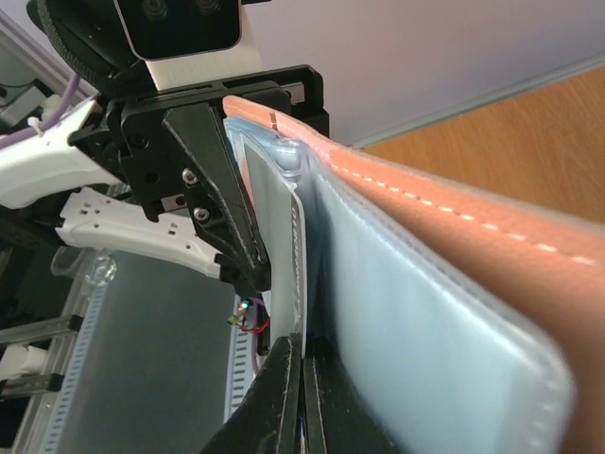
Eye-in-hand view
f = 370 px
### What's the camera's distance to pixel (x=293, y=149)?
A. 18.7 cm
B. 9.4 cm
B. 9.4 cm

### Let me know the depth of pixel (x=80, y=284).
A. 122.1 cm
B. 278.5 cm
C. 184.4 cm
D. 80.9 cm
D. 80.9 cm

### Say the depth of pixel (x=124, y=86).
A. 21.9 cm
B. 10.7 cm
A. 21.9 cm

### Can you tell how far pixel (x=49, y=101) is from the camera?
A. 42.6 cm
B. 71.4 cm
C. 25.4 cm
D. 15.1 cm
B. 71.4 cm

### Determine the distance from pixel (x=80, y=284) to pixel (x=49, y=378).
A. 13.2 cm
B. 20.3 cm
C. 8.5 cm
B. 20.3 cm

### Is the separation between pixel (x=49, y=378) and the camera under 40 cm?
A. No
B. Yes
A. No

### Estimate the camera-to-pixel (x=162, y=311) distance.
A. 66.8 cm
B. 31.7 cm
A. 66.8 cm

